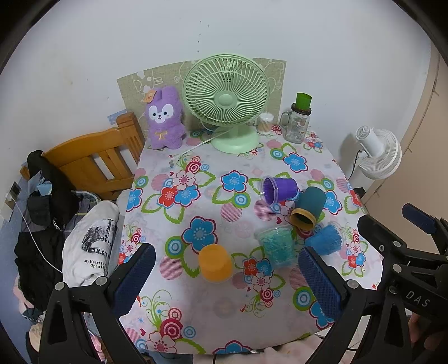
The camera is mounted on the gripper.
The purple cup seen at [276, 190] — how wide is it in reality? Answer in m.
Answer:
I'd put it at 0.063 metres.
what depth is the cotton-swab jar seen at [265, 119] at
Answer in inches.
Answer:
22.6 inches or so.
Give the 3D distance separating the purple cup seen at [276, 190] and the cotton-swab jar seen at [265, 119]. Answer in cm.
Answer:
That's roughly 32.4 centimetres.
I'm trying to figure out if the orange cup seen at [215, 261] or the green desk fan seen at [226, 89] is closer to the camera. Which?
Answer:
The orange cup, I think.
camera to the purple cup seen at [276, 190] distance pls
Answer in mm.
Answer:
Roughly 388 millimetres.
